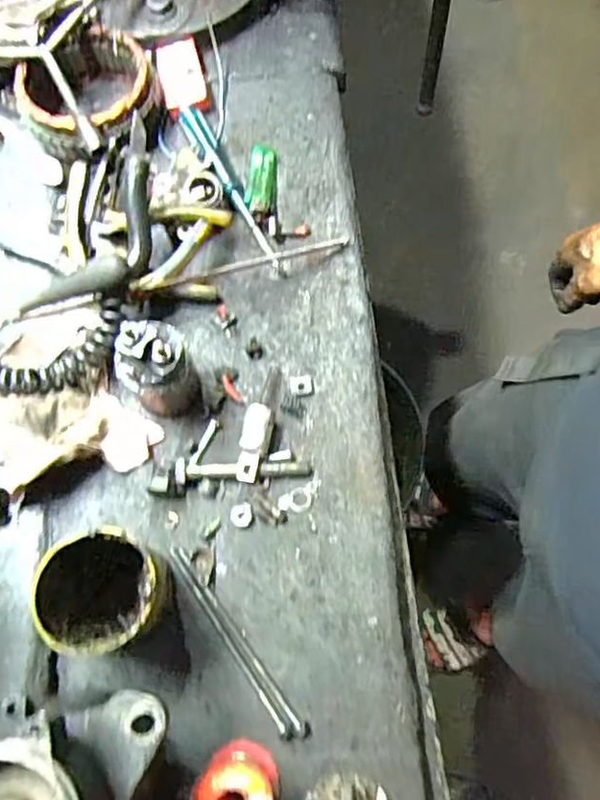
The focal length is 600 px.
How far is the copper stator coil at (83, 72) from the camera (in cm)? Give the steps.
Opposite edges: (16, 110), (154, 69)
Real size across the line of sight ≈ 14.1 cm
Size in pixels = √((154 - 16)² + (110 - 69)²) = 144 px
Depth = focal length · real size / size in pixels = 600 · 14.1 / 144 = 58.8 cm
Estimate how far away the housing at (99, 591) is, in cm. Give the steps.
Opposite edges: (30, 591), (169, 591)
Real size across the line of sight ≈ 9.9 cm
Size in pixels = 169 - 30 = 139 px
Depth = focal length · real size / size in pixels = 600 · 9.9 / 139 = 42.7 cm
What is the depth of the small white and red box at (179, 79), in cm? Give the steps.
Opposite edges: (186, 37), (204, 111)
Real size across the line of sight ≈ 7.9 cm
Size in pixels = √((204 - 186)² + (111 - 37)²) = 76 px
Depth = focal length · real size / size in pixels = 600 · 7.9 / 76 = 62.4 cm
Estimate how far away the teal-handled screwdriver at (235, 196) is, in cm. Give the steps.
Opposite edges: (180, 107), (286, 271)
Real size across the line of sight ≈ 18.7 cm
Size in pixels = √((286 - 180)² + (271 - 107)²) = 195 px
Depth = focal length · real size / size in pixels = 600 · 18.7 / 195 = 57.5 cm
